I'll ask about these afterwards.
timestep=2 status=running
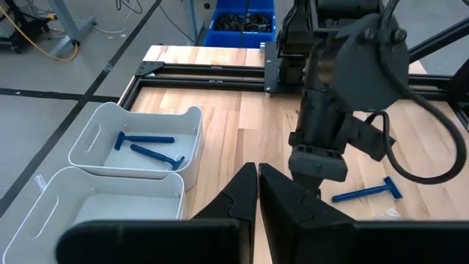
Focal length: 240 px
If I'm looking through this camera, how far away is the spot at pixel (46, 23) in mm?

Roughly 2427 mm

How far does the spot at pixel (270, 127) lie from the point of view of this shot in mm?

Roughly 498 mm

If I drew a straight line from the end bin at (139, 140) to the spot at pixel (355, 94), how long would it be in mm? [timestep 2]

Roughly 397 mm

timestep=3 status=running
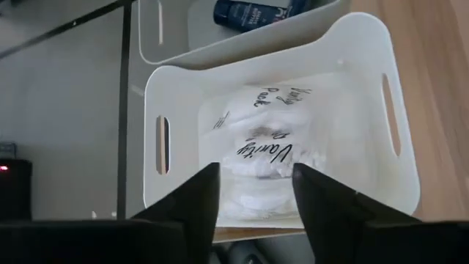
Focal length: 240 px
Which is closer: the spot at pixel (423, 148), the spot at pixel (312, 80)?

The spot at pixel (423, 148)

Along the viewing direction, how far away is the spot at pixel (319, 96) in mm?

Roughly 230 mm

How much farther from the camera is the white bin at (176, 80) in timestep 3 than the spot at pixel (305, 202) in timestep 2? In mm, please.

161 mm

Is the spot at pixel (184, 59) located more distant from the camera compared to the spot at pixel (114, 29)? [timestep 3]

No

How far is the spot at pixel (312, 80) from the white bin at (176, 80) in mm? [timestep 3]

Roughly 133 mm

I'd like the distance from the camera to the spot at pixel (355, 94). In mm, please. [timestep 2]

Roughly 199 mm

